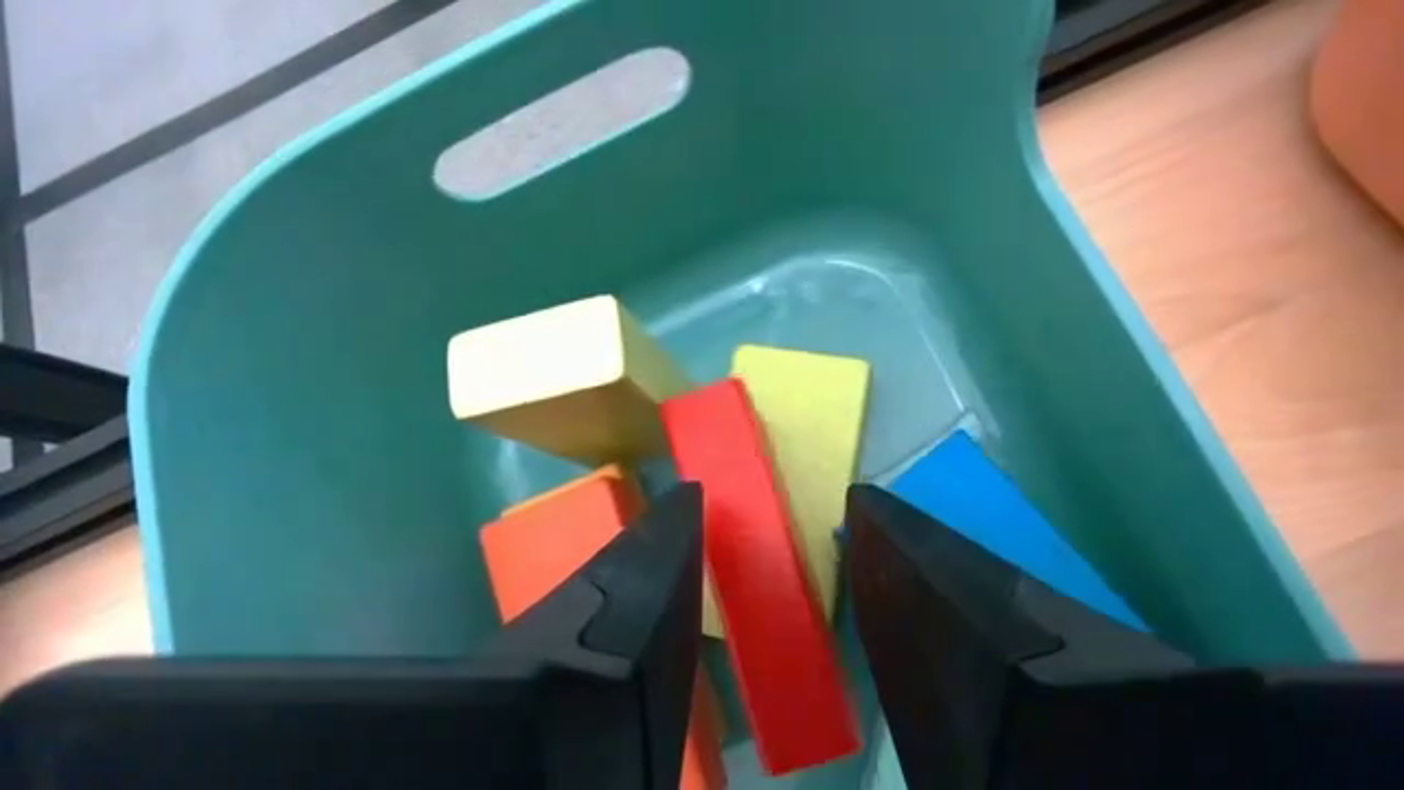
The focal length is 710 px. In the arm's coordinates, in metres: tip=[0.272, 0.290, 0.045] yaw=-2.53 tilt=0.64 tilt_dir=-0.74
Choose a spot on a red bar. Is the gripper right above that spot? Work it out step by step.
Red bar: at (755, 547)
Going straight down, the gripper lands at: (774, 526)
Offset right in the image ≈ -0.002 m
Offset up in the image ≈ -0.003 m
Image right, in the arm's axes = (cos(yaw), sin(yaw)) = (cos(-2.53), sin(-2.53)) = (-0.819, -0.574)
Image up, in the arm's axes = (-sin(yaw), cos(yaw)) = (0.574, -0.819)
Move = offset right * image right + offset up * image up = -0.002 * (-0.819, -0.574) + (-0.003) * (0.574, -0.819) = (0.000, 0.004) m
Goal = tip + move = (0.272, 0.290) + (0.000, 0.004) = (0.272, 0.294) m
Length of the move = sqrt(0.000^2 + 0.004^2) = 0.004 m
Lined up (within 0.02 m)? 0.004 < 0.02, so yes
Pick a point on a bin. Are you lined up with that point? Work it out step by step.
Bin: at (262, 396)
Going straight down, the gripper lands at: (774, 526)
Offset right in the image ≈ -0.084 m
Offset up in the image ≈ 0.022 m
Image right, in the arm's axes = (cos(yaw), sin(yaw)) = (cos(-2.53), sin(-2.53)) = (-0.819, -0.574)
Image up, in the arm's axes = (-sin(yaw), cos(yaw)) = (0.574, -0.819)
Move = offset right * image right + offset up * image up = -0.084 * (-0.819, -0.574) + 0.022 * (0.574, -0.819) = (0.081, 0.030) m
Goal = tip + move = (0.272, 0.290) + (0.081, 0.030) = (0.353, 0.320) m
Length of the move = sqrt(0.081^2 + 0.030^2) = 0.086 m
Lined up (within 0.02 m)? 0.086 >= 0.02, so no
